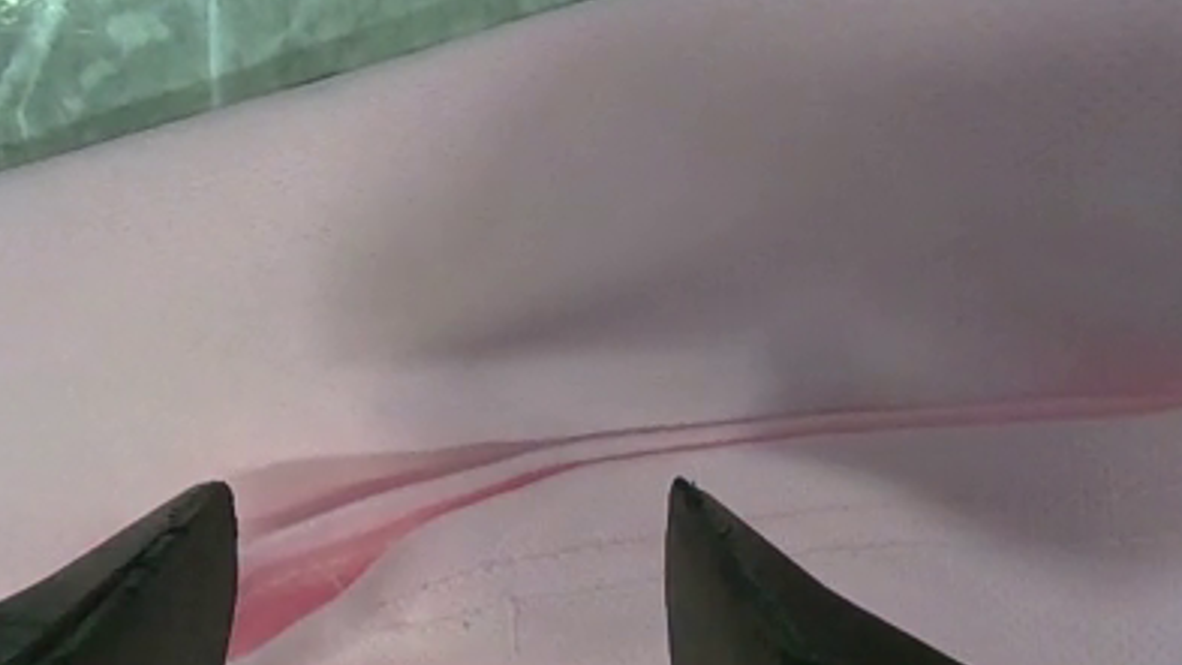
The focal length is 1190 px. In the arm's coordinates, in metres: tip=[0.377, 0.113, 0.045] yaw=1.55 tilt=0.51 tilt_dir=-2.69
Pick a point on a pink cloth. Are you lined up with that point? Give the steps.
Pink cloth: at (1000, 266)
Where the gripper would land: (502, 411)
Error right in the picture ≈ 0.065 m
Error up in the picture ≈ 0.027 m
Picture right, in the arm's axes = (cos(yaw), sin(yaw)) = (cos(1.55), sin(1.55)) = (0.021, 1.000)
Picture up, in the arm's axes = (-sin(yaw), cos(yaw)) = (-1.000, 0.021)
Move = error right · picture right + error up · picture up = 0.065 · (0.021, 1.000) + 0.027 · (-1.000, 0.021) = (-0.026, 0.066) m
Goal = tip + move = (0.377, 0.113) + (-0.026, 0.066) = (0.351, 0.179) m
Distance to move = √((-0.026)² + 0.066²) = 0.071 m
Lined up (within 0.02 m)? 0.071 ≥ 0.02, so no
